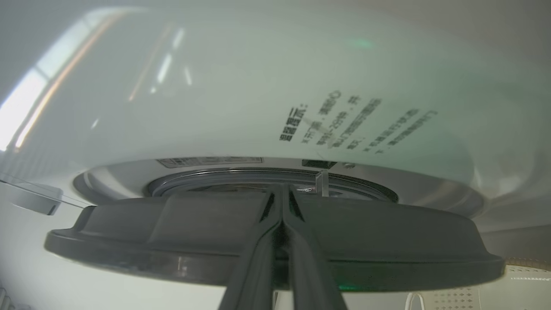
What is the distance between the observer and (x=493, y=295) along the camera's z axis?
1.153 ft
